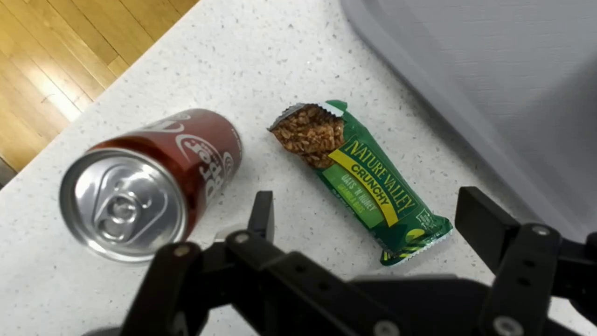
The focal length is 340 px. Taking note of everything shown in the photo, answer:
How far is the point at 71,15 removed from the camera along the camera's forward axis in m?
1.042

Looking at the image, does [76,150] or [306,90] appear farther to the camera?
[76,150]

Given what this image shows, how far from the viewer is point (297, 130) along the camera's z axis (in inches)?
8.60

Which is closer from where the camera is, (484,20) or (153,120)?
(484,20)

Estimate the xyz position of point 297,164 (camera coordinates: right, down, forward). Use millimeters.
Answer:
(-3, 1, 241)

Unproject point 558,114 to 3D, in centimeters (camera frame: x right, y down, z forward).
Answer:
(16.6, -3.2, 21.9)

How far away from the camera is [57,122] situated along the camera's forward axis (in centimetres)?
114.3

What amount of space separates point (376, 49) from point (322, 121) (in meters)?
0.053

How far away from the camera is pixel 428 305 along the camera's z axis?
0.084 m

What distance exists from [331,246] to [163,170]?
0.157 metres

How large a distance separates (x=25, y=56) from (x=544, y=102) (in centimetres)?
138.2

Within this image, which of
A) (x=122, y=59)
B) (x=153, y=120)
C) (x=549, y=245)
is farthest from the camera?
(x=122, y=59)

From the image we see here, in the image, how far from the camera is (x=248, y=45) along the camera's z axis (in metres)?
0.219

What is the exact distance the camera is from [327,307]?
0.076 metres

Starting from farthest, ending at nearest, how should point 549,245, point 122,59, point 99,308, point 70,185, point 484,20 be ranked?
point 122,59
point 99,308
point 484,20
point 70,185
point 549,245

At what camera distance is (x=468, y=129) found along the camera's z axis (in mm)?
209

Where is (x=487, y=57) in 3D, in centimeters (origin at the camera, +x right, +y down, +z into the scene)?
(11.5, -6.6, 21.1)

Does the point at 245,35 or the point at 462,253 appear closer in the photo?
the point at 245,35

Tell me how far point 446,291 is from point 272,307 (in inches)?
1.83

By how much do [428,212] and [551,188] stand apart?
0.088 metres

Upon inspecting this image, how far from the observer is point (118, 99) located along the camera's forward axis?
233 millimetres

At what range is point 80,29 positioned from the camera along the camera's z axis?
3.455 ft

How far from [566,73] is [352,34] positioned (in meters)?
0.135
